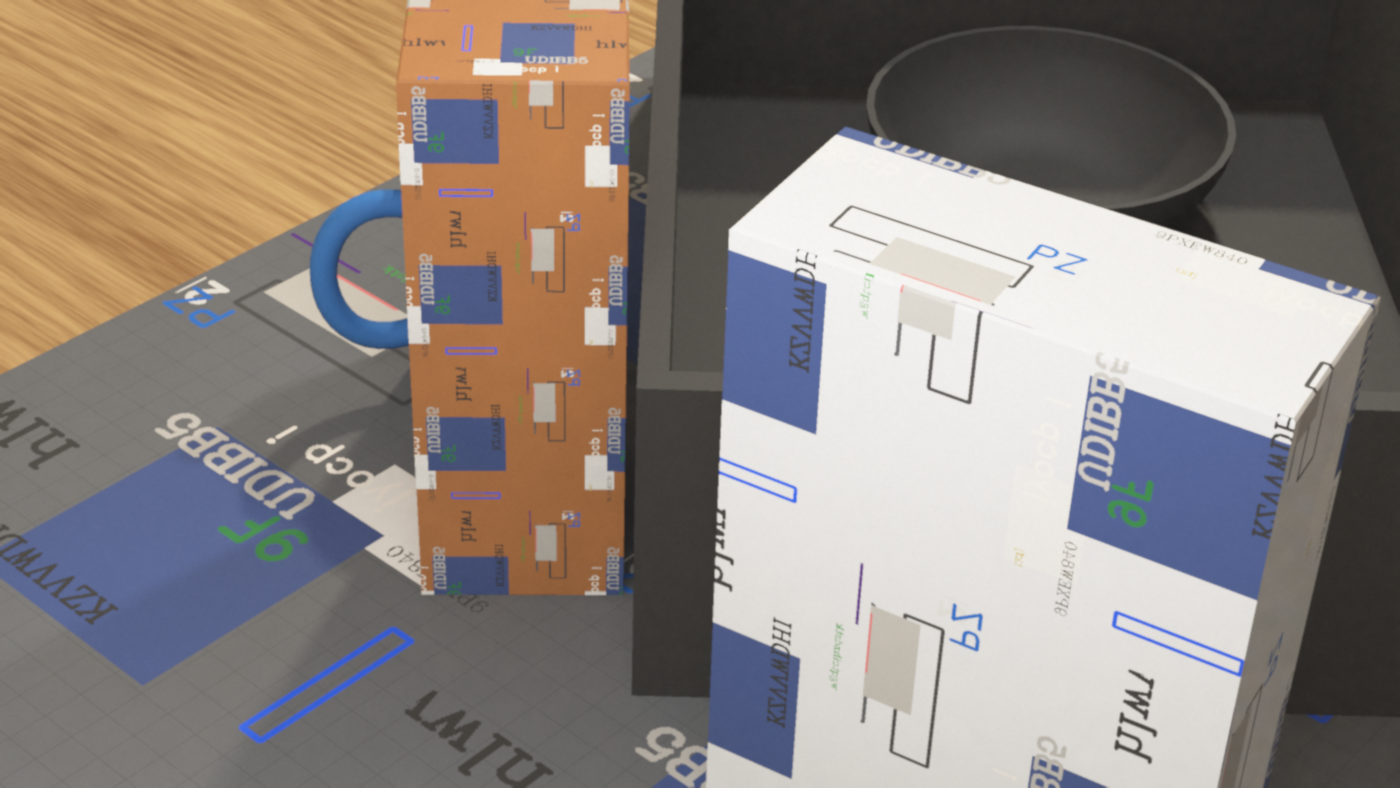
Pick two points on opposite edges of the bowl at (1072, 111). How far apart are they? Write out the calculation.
Physical size ≈ 14.8 cm
Endpoints: (898, 56), (1228, 161)
Size in pixels = √((1228 - 898)² + (161 - 56)²) = 346 px
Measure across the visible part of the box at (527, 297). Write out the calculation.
Physical size ≈ 6.6 cm
Endpoints: (407, 297), (626, 297)
Size in pixels = 626 - 407 = 219 px
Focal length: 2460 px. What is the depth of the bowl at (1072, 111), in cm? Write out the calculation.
Depth = focal length · physical size / size in pixels = 2460 · 14.8 / 346 = 105.2 cm
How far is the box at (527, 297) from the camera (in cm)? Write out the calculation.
Depth = focal length · physical size / size in pixels = 2460 · 6.6 / 219 = 74.1 cm
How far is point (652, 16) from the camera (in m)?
2.461
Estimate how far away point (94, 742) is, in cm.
75.3
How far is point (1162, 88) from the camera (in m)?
1.034
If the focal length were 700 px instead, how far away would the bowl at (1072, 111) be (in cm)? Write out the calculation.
Depth = focal length · physical size / size in pixels = 700 · 14.8 / 346 = 29.9 cm
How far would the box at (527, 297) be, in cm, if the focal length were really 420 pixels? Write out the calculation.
Depth = focal length · physical size / size in pixels = 420 · 6.6 / 219 = 12.7 cm
